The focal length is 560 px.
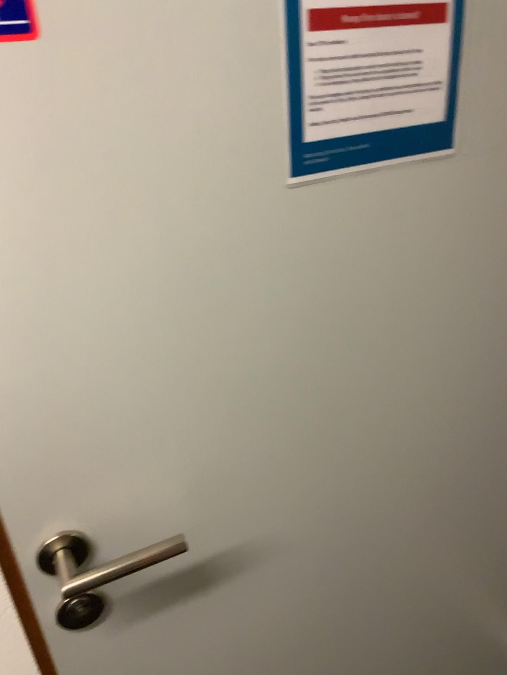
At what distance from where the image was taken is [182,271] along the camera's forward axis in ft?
1.72

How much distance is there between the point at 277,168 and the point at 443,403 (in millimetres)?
424

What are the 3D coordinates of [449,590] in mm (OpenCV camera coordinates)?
(342, 454, 977)

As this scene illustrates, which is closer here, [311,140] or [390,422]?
[311,140]

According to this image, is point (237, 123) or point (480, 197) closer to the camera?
point (237, 123)

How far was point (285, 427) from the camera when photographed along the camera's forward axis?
657 mm

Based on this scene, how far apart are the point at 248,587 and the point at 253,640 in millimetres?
111

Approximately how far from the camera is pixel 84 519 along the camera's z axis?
0.58 metres

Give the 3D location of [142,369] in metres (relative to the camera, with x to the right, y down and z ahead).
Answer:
(-0.11, 0.04, 0.54)

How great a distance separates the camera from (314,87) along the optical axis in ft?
1.71

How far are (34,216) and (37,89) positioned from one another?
94 mm

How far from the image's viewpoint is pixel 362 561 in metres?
0.83

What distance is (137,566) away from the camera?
2.07 feet

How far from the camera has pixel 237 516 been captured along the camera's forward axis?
2.22ft

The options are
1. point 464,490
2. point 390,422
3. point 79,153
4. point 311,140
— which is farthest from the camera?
point 464,490

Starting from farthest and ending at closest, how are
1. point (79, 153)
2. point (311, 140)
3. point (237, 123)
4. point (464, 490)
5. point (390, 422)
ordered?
point (464, 490) → point (390, 422) → point (311, 140) → point (237, 123) → point (79, 153)

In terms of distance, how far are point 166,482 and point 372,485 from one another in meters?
0.31

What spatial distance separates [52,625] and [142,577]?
0.34 ft

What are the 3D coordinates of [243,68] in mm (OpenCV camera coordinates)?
(-8, -225, 481)

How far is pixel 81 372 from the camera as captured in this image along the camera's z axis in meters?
0.52

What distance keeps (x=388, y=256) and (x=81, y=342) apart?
1.13 feet

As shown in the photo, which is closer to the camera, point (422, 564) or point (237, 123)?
point (237, 123)

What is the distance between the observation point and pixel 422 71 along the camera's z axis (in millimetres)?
562
